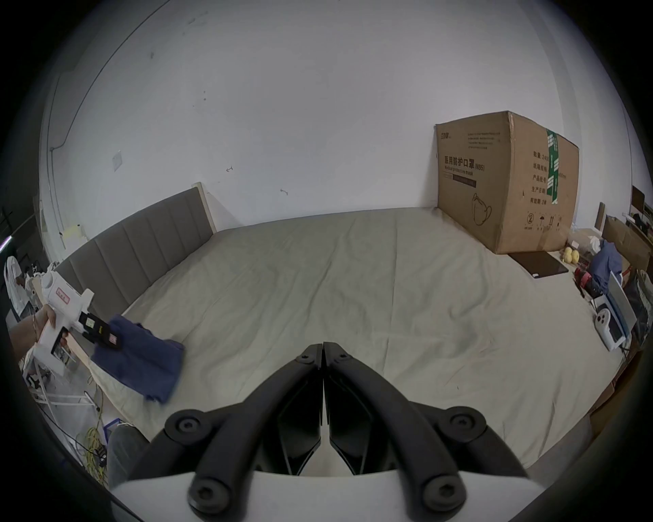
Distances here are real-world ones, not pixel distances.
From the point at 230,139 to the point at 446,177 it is 128 centimetres.
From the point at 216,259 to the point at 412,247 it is 83 centimetres.
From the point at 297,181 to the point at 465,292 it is 100 centimetres.
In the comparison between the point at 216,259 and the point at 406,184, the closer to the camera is the point at 216,259.
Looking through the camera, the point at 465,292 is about 41 centimetres away.
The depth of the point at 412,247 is 64 centimetres.
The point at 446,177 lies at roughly 85 centimetres from the camera.
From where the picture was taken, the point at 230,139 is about 94 centimetres away.
